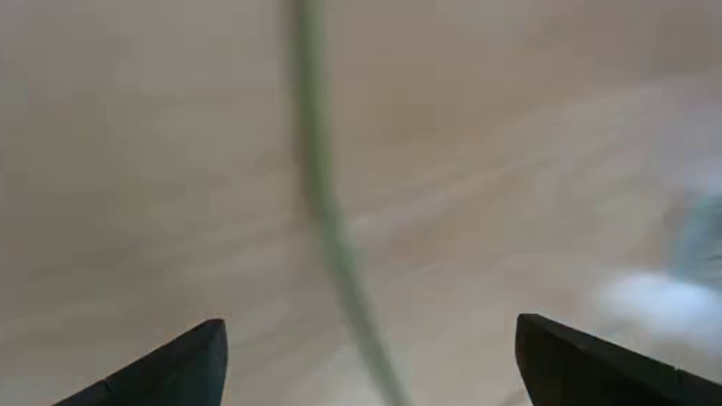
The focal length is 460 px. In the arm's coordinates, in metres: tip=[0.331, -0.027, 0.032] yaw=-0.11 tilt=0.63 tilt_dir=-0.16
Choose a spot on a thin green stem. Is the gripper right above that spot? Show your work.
Thin green stem: pixel (336, 246)
Spot straight below the gripper: (289, 279)
Offset right in the picture ≈ 0.017 m
Offset up in the picture ≈ 0.007 m
Picture right, in the arm's axes = (cos(yaw), sin(yaw)) = (cos(-0.11), sin(-0.11)) = (0.994, -0.110)
Picture up, in the arm's axes = (-sin(yaw), cos(yaw)) = (0.110, 0.994)
Move = offset right · picture right + offset up · picture up = 0.017 · (0.994, -0.110) + 0.007 · (0.110, 0.994) = (0.018, 0.005) m
Target = tip + move = (0.331, -0.027) + (0.018, 0.005) = (0.349, -0.022) m
Length of the move = √(0.018² + 0.005²) = 0.019 m
Lined up (within 0.02 m)? 0.019 < 0.02, so yes
